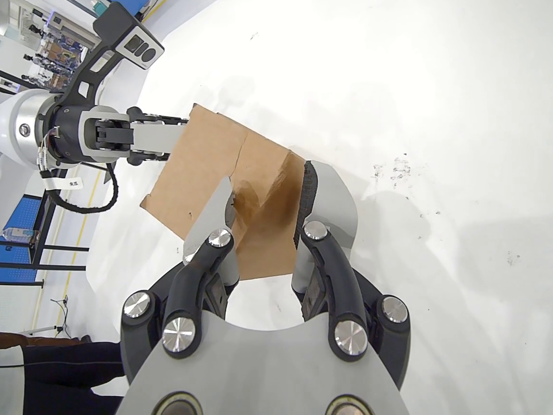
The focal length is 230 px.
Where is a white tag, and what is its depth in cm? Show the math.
Location: (74, 183)
Opposite edges: (44, 184), (82, 182)
Span in the image = √((82 − 44)² + (184 − 182)²) = 38 px
True span ≈ 3.1 cm
Distance from the camera = focal length × true span / span in the image = 230 × 3.1 / 38 = 18.8 cm
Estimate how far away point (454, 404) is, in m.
0.10
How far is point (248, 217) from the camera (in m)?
0.12
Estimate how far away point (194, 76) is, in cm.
38.9
